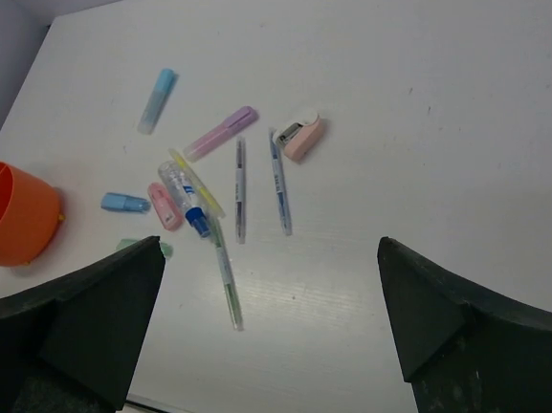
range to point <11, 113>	0.78 m
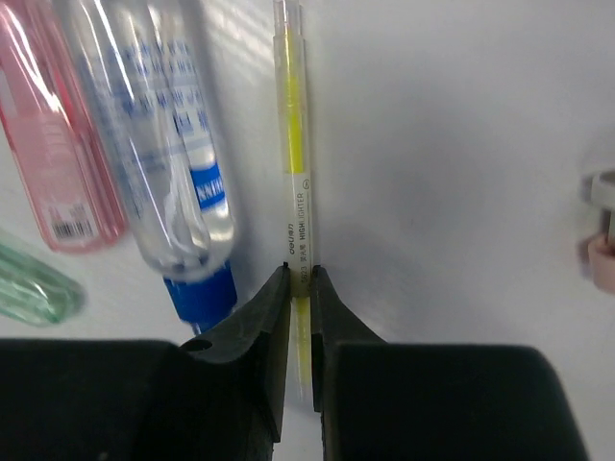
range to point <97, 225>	0.13 m
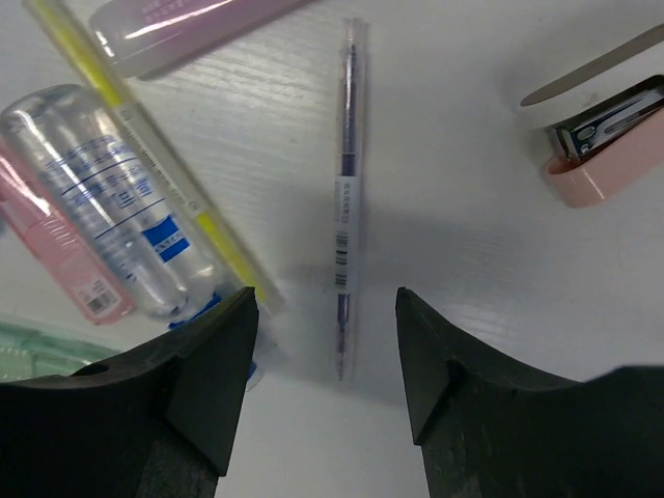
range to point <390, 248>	0.17 m
